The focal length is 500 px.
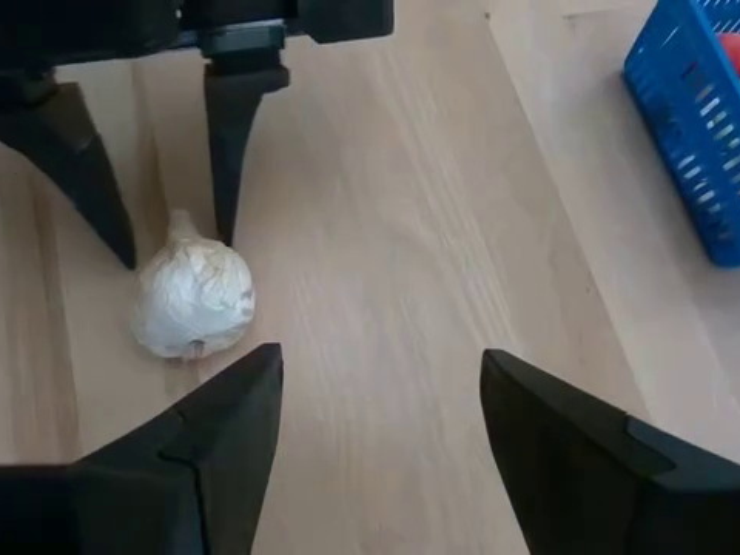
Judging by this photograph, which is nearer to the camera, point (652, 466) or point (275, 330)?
point (652, 466)

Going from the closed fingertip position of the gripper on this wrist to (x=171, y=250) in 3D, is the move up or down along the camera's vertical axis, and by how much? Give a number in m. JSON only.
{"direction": "up", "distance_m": 0.029}

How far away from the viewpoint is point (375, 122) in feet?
0.82

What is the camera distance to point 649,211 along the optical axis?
26.4cm

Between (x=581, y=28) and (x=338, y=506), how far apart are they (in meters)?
0.29

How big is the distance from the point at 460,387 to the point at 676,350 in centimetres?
10.8

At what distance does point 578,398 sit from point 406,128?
0.19m

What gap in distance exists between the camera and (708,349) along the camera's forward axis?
0.25 meters

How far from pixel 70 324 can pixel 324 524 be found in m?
0.13

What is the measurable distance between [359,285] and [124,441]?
16.5 cm

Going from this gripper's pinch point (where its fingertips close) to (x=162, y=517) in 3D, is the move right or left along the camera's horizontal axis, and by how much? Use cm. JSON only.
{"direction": "left", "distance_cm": 2.4}

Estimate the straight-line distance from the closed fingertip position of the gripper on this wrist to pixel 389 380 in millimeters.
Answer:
106

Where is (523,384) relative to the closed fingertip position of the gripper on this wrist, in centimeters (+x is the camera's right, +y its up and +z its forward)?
(2.3, 0.0, -2.1)

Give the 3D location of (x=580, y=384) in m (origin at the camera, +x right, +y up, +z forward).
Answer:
(0.093, -0.048, 0.228)

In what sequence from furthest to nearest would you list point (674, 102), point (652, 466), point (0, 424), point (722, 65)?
1. point (674, 102)
2. point (722, 65)
3. point (0, 424)
4. point (652, 466)

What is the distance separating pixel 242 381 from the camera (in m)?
0.08

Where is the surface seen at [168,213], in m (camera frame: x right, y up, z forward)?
(-0.090, 0.028, 0.217)

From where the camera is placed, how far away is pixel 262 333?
0.21 meters

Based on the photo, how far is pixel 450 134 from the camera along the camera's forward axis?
0.840ft

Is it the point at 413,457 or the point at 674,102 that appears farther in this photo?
the point at 674,102

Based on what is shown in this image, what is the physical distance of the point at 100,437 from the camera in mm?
186

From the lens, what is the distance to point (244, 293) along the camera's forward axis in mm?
181

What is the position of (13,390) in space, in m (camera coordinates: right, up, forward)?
(-0.139, -0.044, 0.184)

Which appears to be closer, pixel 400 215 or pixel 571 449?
pixel 571 449

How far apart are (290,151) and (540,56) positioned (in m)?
0.15

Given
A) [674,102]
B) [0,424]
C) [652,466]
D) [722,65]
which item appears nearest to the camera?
[652,466]

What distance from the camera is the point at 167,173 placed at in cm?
22.2
